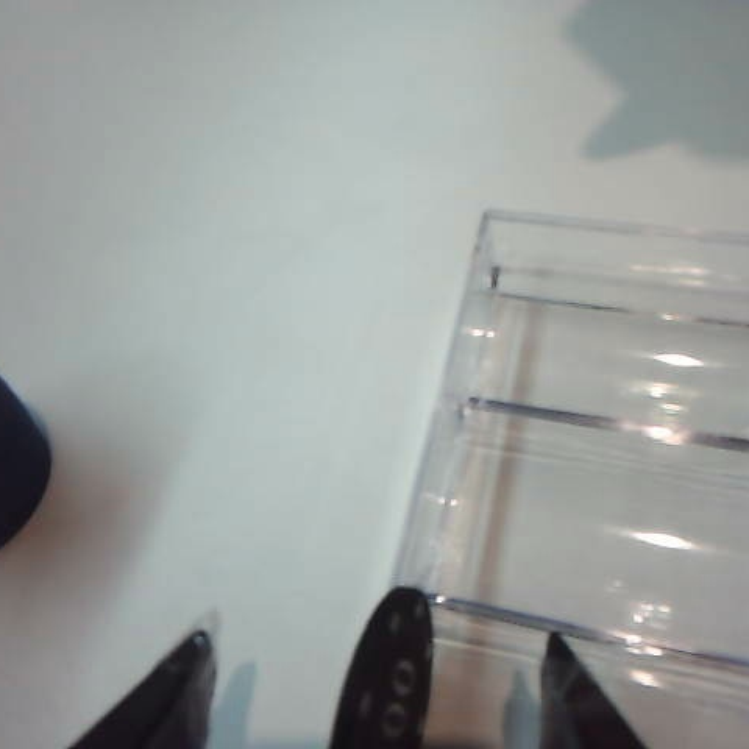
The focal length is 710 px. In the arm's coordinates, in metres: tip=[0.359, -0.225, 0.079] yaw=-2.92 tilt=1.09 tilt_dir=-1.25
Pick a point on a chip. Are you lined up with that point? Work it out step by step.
Chip: pixel (390, 678)
Going straight down, the gripper lands at: (382, 667)
Gap right in the picture ~ 0.000 m
Gap up in the picture ~ 0.000 m
Picture right, in the arm's axes = (cos(yaw), sin(yaw)) = (cos(-2.92), sin(-2.92)) = (-0.976, -0.220)
Picture up, in the arm's axes = (-sin(yaw), cos(yaw)) = (0.220, -0.976)
Move = gap right * picture right + gap up * picture up = 0.000 * (-0.976, -0.220) + 0.000 * (0.220, -0.976) = (0.000, 0.000) m
Goal = tip + move = (0.359, -0.225) + (0.000, 0.000) = (0.359, -0.225) m
Distance to move = sqrt(0.000**2 + 0.000**2) = 0.000 m
Lined up (within 0.02 m)? 0.000 < 0.02, so yes
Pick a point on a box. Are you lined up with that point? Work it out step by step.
Box: pixel (663, 468)
Going straight down, the gripper lands at: (382, 667)
Gap right in the picture ~ 0.048 m
Gap up in the picture ~ 0.046 m
Picture right, in the arm's axes = (cos(yaw), sin(yaw)) = (cos(-2.92), sin(-2.92)) = (-0.976, -0.220)
Picture up, in the arm's axes = (-sin(yaw), cos(yaw)) = (0.220, -0.976)
Move = gap right * picture right + gap up * picture up = 0.048 * (-0.976, -0.220) + 0.046 * (0.220, -0.976) = (-0.037, -0.055) m
Goal = tip + move = (0.359, -0.225) + (-0.037, -0.055) = (0.322, -0.280) m
Distance to move = sqrt((-0.037)**2 + (-0.055)**2) = 0.066 m
Lined up (within 0.02 m)? 0.066 >= 0.02, so no
